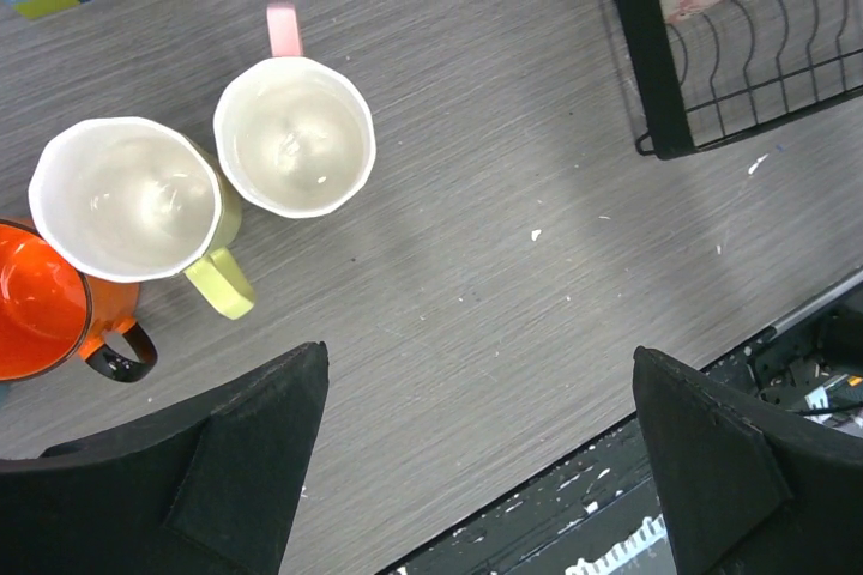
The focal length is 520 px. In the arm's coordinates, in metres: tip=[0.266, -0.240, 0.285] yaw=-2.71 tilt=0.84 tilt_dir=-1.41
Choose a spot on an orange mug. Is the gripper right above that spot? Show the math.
Orange mug: at (52, 308)
Where the gripper would land: (386, 289)
Offset right in the picture ≈ -0.220 m
Offset up in the picture ≈ -0.008 m
Picture right, in the arm's axes = (cos(yaw), sin(yaw)) = (cos(-2.71), sin(-2.71)) = (-0.908, -0.418)
Picture up, in the arm's axes = (-sin(yaw), cos(yaw)) = (0.418, -0.908)
Move = offset right × picture right + offset up × picture up = -0.220 × (-0.908, -0.418) + (-0.008) × (0.418, -0.908) = (0.196, 0.099) m
Goal = tip + move = (0.266, -0.240) + (0.196, 0.099) = (0.462, -0.141) m
Length of the move = √(0.196² + 0.099²) = 0.220 m
Lined up (within 0.02 m)? 0.220 ≥ 0.02, so no
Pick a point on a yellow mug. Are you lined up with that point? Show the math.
Yellow mug: at (133, 197)
Where the gripper would land: (386, 289)
Offset right in the picture ≈ -0.140 m
Offset up in the picture ≈ 0.059 m
Picture right, in the arm's axes = (cos(yaw), sin(yaw)) = (cos(-2.71), sin(-2.71)) = (-0.908, -0.418)
Picture up, in the arm's axes = (-sin(yaw), cos(yaw)) = (0.418, -0.908)
Move = offset right × picture right + offset up × picture up = -0.140 × (-0.908, -0.418) + 0.059 × (0.418, -0.908) = (0.152, 0.005) m
Goal = tip + move = (0.266, -0.240) + (0.152, 0.005) = (0.418, -0.235) m
Length of the move = √(0.152² + 0.005²) = 0.152 m
Lined up (within 0.02 m)? 0.152 ≥ 0.02, so no
